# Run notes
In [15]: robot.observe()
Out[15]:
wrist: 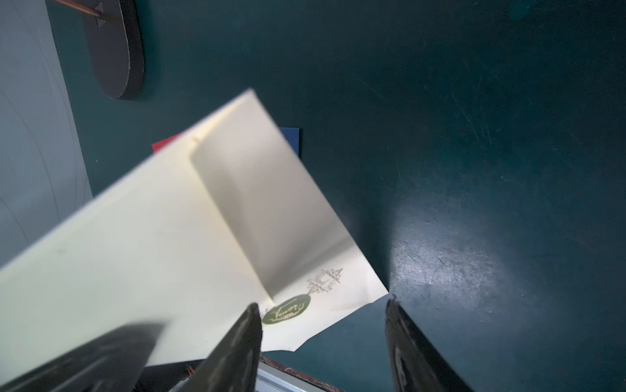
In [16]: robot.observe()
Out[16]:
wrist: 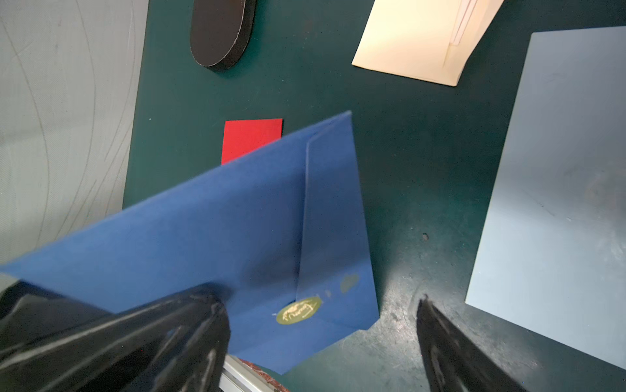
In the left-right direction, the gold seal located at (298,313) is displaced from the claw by 0.013 m to the left.
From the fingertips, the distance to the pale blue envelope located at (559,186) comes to 0.203 m.
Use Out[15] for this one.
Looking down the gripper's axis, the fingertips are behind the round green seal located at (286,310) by 0.030 m.
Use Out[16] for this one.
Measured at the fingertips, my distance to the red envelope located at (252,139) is 0.243 m.
